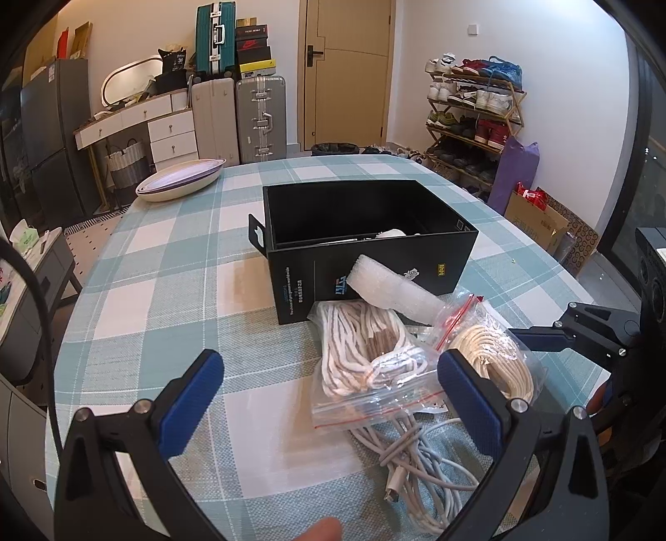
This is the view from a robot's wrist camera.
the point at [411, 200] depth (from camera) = 28.1 centimeters
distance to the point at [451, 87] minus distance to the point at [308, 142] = -101.2 centimeters
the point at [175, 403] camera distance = 6.3 centimeters
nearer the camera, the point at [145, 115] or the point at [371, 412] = the point at [371, 412]
